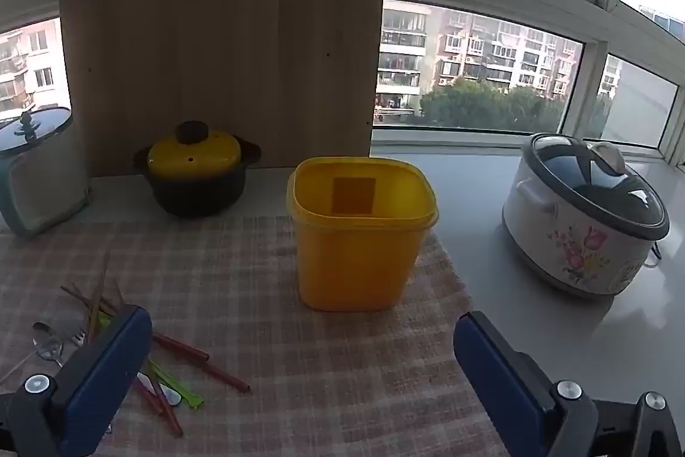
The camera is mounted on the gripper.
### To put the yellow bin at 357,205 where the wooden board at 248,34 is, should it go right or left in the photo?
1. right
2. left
2

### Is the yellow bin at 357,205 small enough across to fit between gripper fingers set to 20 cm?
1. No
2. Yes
2

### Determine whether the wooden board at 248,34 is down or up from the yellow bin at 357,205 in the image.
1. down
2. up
2

